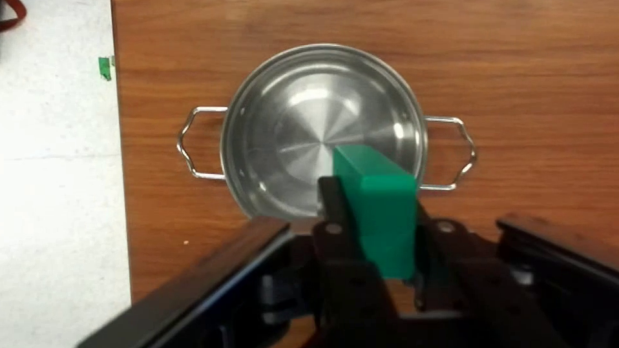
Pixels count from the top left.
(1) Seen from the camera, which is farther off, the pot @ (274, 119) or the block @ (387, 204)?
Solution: The pot
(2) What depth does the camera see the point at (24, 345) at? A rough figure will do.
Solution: 106 centimeters
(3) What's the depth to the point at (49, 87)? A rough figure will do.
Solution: 97 centimeters
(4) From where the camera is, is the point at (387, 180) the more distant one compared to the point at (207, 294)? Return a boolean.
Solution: True
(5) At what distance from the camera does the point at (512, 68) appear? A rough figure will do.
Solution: 24 centimeters
